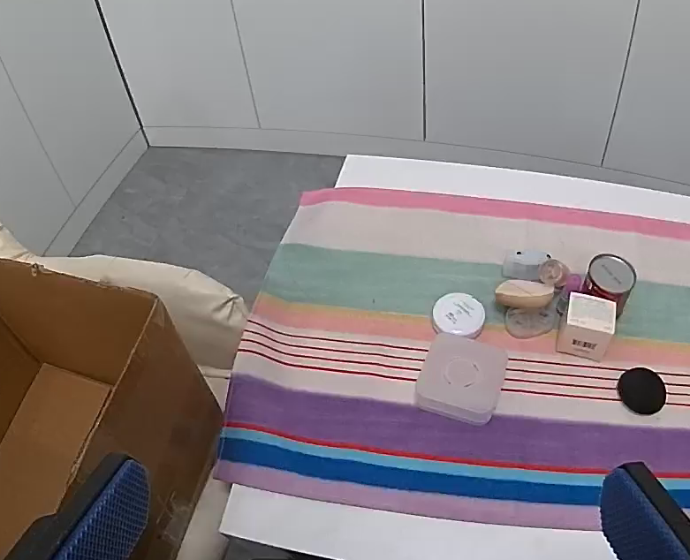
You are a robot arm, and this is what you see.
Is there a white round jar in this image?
yep
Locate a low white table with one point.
458,545
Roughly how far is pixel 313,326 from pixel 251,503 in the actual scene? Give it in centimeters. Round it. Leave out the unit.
21
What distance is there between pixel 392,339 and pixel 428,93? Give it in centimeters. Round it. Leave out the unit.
88
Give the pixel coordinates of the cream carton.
587,326
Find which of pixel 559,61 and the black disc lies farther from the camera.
pixel 559,61
